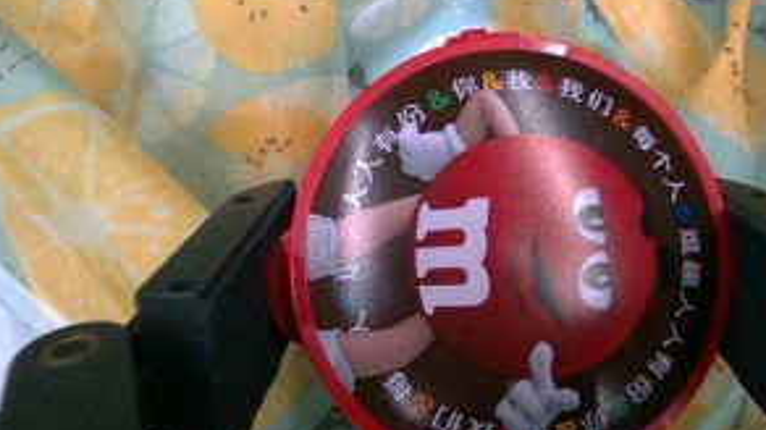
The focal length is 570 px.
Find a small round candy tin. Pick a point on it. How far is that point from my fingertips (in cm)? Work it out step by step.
Where the fingertips would meet: at (490, 205), depth ≈ 11.2 cm
Small round candy tin: at (507, 258), depth ≈ 7.9 cm
Ahead = object depth - fingertip depth = 7.9 - 11.2 = -3.3 cm
Right of the fingertips ≈ 0.0 cm
Down from the fingertips ≈ 0.5 cm
Total distance = sqrt(ahead^2 + right^2 + down^2) = sqrt((-3.3)^2 + 0.0^2 + 0.5^2) = 3.3 cm
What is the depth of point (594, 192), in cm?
8.1
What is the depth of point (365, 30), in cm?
16.0
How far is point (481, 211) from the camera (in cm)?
8.0
